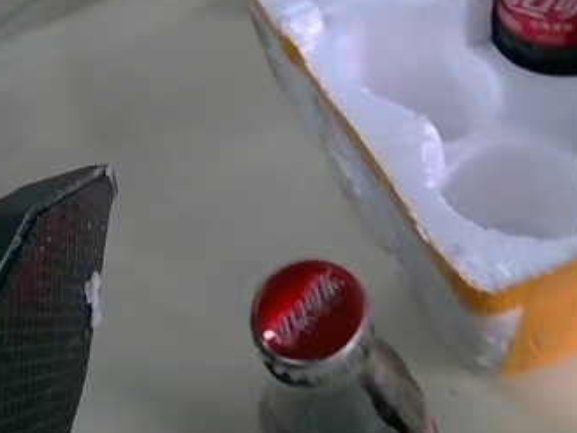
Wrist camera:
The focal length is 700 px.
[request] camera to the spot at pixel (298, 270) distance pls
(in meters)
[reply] 0.173 m
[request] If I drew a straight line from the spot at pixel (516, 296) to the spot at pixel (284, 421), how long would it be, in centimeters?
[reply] 9.3 cm
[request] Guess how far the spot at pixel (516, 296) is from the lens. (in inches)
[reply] 9.3 in
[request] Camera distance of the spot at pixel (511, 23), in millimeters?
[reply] 299 mm
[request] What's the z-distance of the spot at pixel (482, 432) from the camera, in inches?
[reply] 11.5 in
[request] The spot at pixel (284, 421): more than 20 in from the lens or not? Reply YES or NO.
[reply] NO
